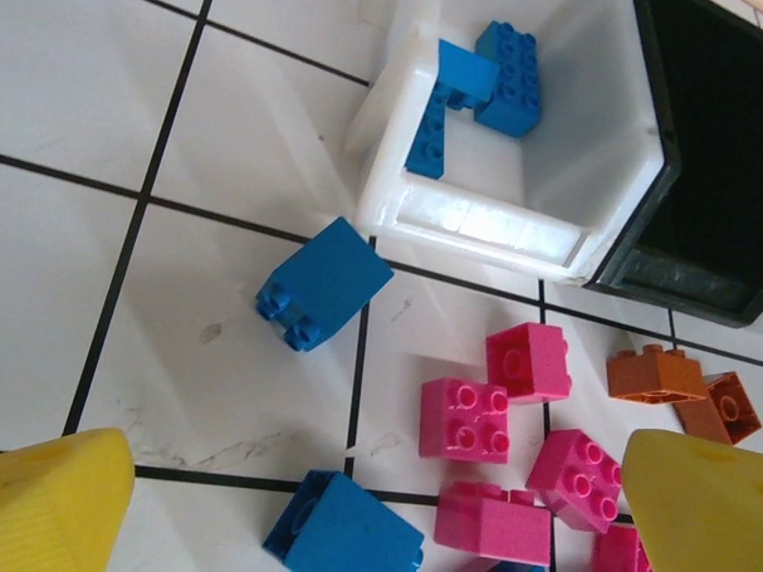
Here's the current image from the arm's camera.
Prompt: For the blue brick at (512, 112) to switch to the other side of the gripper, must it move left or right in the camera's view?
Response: left

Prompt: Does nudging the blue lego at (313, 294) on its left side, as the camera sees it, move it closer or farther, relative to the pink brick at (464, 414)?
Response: closer

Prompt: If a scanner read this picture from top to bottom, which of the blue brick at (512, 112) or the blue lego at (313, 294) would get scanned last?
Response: the blue lego

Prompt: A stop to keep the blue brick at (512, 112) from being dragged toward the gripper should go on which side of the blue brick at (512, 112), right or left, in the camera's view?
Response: left

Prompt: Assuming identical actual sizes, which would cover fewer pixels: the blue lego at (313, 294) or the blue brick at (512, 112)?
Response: the blue brick

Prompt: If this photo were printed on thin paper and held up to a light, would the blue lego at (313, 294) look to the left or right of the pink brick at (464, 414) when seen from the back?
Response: right

